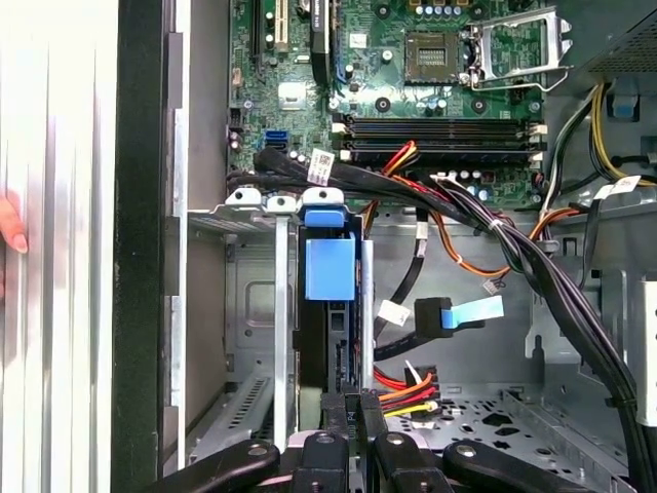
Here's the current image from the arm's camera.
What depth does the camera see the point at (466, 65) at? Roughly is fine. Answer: 31 centimetres
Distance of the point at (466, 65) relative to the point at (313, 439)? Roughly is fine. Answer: 30 centimetres
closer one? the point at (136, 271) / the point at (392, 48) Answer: The point at (136, 271)
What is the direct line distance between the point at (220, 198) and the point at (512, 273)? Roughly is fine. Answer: 24 centimetres
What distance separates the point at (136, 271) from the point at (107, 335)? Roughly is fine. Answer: 21 centimetres
